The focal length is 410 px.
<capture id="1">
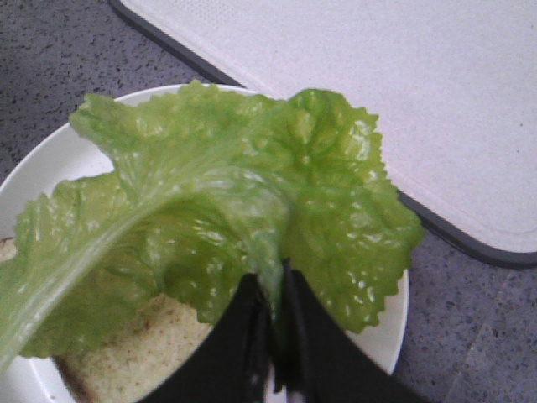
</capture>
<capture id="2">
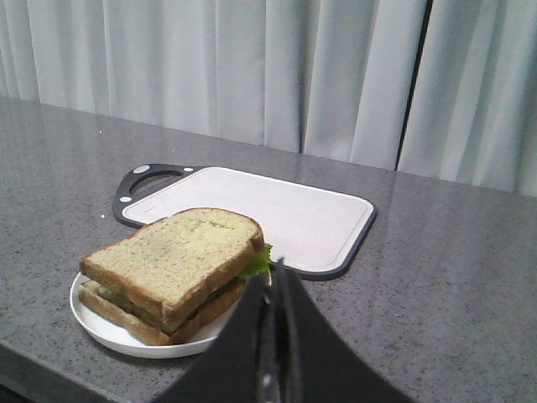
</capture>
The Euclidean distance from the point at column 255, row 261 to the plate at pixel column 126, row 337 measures 127 millimetres.
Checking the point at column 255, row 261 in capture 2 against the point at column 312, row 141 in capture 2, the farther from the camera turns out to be the point at column 312, row 141 in capture 2.
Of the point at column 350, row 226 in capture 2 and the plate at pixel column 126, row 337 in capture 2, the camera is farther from the point at column 350, row 226 in capture 2.
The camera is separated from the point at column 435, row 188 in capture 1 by 216 millimetres.
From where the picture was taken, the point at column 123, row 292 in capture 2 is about 327 millimetres away.
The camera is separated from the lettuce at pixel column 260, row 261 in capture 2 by 393 millimetres.
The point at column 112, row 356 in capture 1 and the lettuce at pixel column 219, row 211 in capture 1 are 76 millimetres apart.
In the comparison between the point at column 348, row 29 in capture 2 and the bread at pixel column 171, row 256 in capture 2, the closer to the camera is the bread at pixel column 171, row 256 in capture 2.
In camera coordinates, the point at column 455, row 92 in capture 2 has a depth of 721 millimetres.
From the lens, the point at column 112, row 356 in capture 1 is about 155 millimetres away.
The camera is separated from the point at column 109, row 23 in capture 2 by 941 millimetres.
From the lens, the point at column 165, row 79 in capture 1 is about 247 millimetres away.
